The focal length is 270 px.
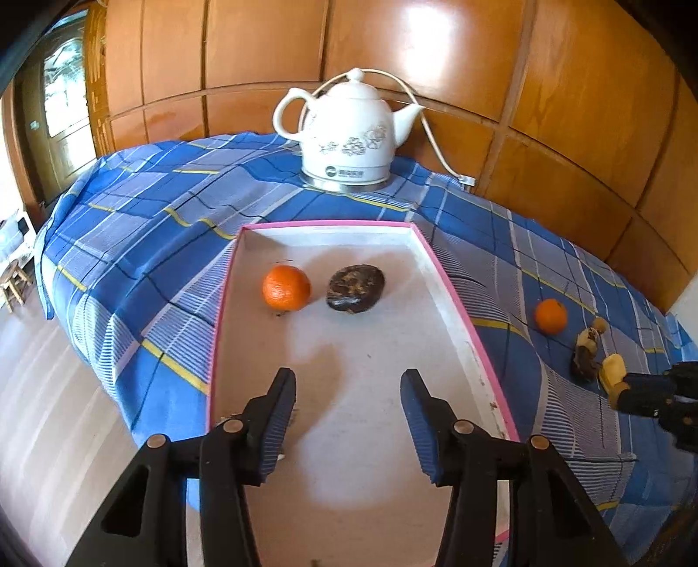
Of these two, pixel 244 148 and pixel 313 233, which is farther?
pixel 244 148

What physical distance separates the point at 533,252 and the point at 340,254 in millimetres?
326

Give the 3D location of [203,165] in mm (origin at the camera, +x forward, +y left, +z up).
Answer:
(454, 302, 294)

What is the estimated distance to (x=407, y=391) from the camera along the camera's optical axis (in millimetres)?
107

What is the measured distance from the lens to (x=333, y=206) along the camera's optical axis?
1.142 ft

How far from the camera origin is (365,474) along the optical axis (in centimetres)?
14.3

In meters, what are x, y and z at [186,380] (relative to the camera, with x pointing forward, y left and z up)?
(0.169, 0.120, -0.057)

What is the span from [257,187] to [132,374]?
31.8 centimetres

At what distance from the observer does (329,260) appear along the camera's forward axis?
0.269m

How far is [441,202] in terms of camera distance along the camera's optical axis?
392 mm

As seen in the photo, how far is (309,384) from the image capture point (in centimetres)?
18.1

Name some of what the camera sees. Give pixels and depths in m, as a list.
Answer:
- white electric kettle (349,139): 0.324 m
- dark wrinkled fruit (356,288): 0.208 m
- pink-rimmed tray (455,303): 0.212 m

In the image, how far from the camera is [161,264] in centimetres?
22.3

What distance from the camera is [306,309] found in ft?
0.737

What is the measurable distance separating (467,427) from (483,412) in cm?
12.3

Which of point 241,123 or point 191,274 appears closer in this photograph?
point 191,274

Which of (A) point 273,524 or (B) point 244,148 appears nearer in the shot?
(A) point 273,524

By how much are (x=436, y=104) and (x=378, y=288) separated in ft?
1.476
